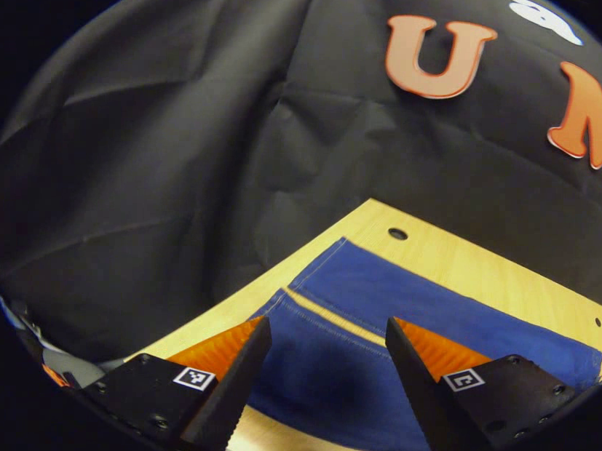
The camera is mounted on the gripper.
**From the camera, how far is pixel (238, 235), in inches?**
34.7in.

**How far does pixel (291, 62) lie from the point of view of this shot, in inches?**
24.3in.

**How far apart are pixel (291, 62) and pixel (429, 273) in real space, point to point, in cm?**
84.6cm.

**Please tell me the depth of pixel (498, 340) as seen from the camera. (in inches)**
10.2in.

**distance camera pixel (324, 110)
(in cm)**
67.6cm.

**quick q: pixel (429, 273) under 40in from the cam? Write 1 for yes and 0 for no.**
1

